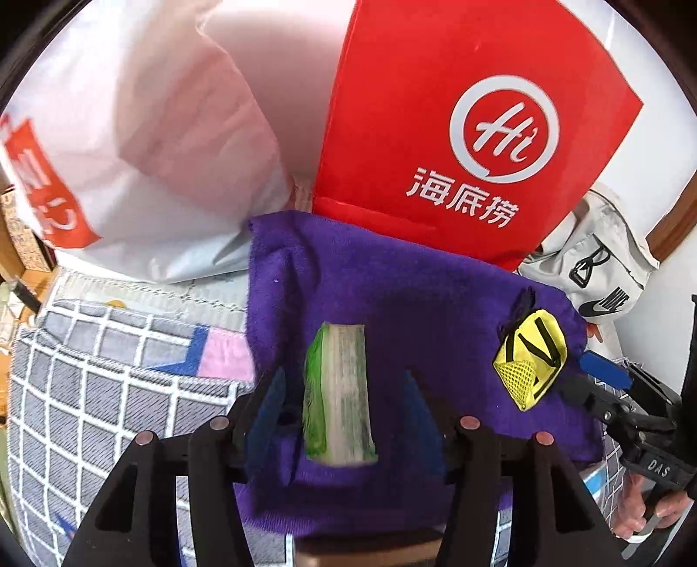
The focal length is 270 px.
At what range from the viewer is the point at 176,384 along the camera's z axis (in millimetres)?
153

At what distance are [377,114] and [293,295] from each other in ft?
0.434

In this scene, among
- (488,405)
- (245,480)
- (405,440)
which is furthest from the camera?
(488,405)

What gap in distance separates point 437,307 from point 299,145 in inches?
8.21

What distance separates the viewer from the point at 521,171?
148 mm

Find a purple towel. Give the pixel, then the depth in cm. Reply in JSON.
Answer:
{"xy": [392, 305], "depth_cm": 21.8}

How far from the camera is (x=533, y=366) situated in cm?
19.0

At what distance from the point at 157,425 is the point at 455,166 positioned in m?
0.271

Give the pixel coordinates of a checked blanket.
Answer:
[109, 393]

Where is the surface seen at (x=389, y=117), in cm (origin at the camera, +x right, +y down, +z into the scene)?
(2.8, -11.4, 13.4)

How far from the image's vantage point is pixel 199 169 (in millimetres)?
108

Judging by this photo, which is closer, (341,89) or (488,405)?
(341,89)

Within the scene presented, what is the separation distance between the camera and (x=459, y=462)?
0.063 metres

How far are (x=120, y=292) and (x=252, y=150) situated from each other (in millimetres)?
157

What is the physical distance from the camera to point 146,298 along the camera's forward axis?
6.75 inches

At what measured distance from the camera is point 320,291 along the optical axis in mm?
209

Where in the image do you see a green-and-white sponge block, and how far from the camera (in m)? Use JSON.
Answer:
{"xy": [338, 397], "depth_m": 0.123}

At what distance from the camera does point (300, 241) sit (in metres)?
0.189

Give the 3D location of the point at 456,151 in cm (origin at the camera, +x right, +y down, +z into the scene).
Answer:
(7.5, -10.1, 14.6)

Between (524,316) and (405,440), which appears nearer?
(405,440)
